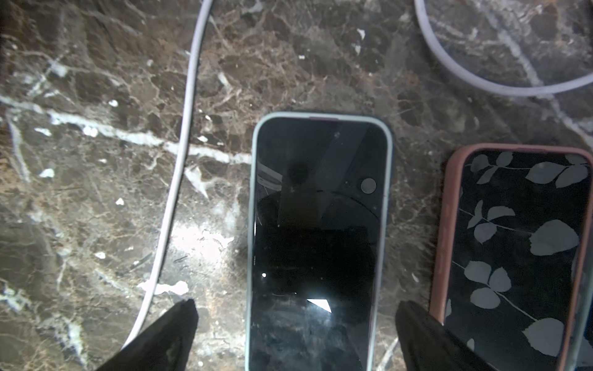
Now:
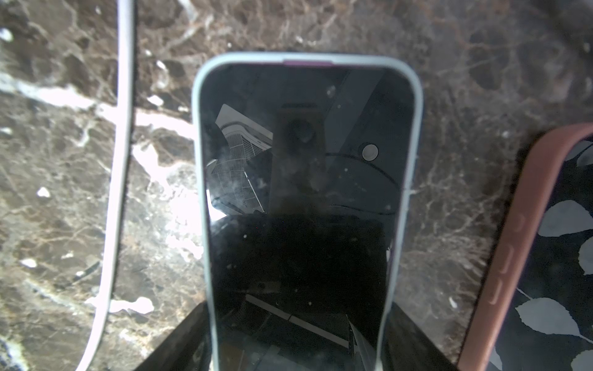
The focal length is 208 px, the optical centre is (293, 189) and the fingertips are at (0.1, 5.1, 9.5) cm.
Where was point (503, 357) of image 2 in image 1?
[452, 308]
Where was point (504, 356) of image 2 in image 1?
[453, 308]
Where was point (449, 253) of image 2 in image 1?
[406, 237]
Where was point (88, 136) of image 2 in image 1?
[156, 162]
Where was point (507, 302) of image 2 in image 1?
[448, 269]
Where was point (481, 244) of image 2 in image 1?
[428, 230]
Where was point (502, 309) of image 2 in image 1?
[446, 275]
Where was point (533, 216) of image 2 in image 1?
[454, 205]
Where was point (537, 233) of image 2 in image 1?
[459, 217]
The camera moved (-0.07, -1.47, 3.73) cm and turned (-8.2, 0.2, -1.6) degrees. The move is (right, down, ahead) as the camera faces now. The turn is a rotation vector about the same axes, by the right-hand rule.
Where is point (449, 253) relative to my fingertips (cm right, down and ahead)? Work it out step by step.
Match in image 1: (406, 237)
Lens distortion: small
With the camera's turn undone = (406, 237) rotated by (8.2, -0.2, 1.6) degrees = (402, 209)
Parallax in x = 402 - 449 = -47 px
Pixels from centre = 402 - 293 = 109 px
Depth = (focal length * move right - pixels from centre * move ahead) / parallax = (208 * (-0.07) - 109 * 3.73) / (-47) = (-14.56 - 406.57) / (-47) = -421.13 / (-47) = 9.0 cm
Right of the camera ≈ 6.7 cm
Down from the camera ≈ 2.5 cm
Offset = (right, down, depth) - fingertips = (6.7, 2.5, 9.0) - (0.1, 5.1, 9.5) = (6.6, -2.6, -0.5) cm
Between the fingers? no
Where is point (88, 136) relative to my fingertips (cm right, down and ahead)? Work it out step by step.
Match in image 1: (156, 162)
Lens distortion: small
With the camera's turn undone = (156, 162) rotated by (8.2, -0.2, 1.6) degrees = (152, 127)
Parallax in x = 152 - 88 = 64 px
Pixels from centre = 152 - 293 = -141 px
Depth = (focal length * move right - pixels from centre * move ahead) / parallax = (208 * (-0.07) - (-141) * 3.73) / 64 = (-14.56 - (-525.93)) / 64 = 511.37 / 64 = 8.0 cm
Right of the camera = (x - centre x) * depth / focal length = (88 - 293) * 8.0 / 208 = -7.9 cm
Down from the camera = (y - centre y) * depth / focal length = (136 - 189) * 8.0 / 208 = -2.0 cm
Offset = (right, down, depth) - fingertips = (-7.9, -2.0, 8.0) - (0.1, 5.1, 9.5) = (-8.0, -7.1, -1.5) cm
Between the fingers? no
